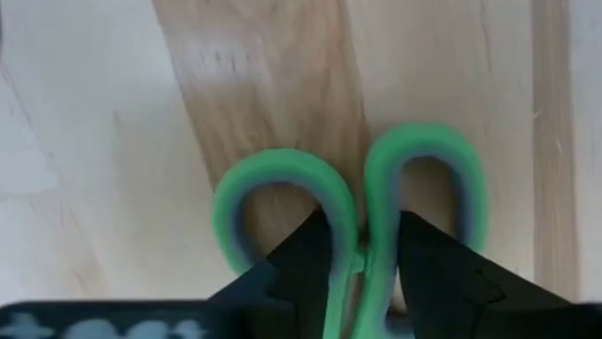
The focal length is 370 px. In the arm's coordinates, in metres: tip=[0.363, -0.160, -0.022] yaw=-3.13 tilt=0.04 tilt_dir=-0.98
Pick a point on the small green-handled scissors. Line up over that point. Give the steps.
Small green-handled scissors: at (380, 214)
Going straight down, the gripper lands at: (367, 230)
Offset right in the image ~ 0.001 m
Offset up in the image ~ 0.016 m
Image right, in the arm's axes = (cos(yaw), sin(yaw)) = (cos(-3.13), sin(-3.13)) = (-1.000, -0.012)
Image up, in the arm's axes = (-sin(yaw), cos(yaw)) = (0.012, -1.000)
Move = offset right * image right + offset up * image up = 0.001 * (-1.000, -0.012) + 0.016 * (0.012, -1.000) = (-0.001, -0.016) m
Target = tip + move = (0.363, -0.160) + (-0.001, -0.016) = (0.362, -0.176) m
Distance to move = sqrt((-0.001)**2 + (-0.016)**2) = 0.016 m
Lined up before the move (within 0.02 m)? 0.016 < 0.02, so yes
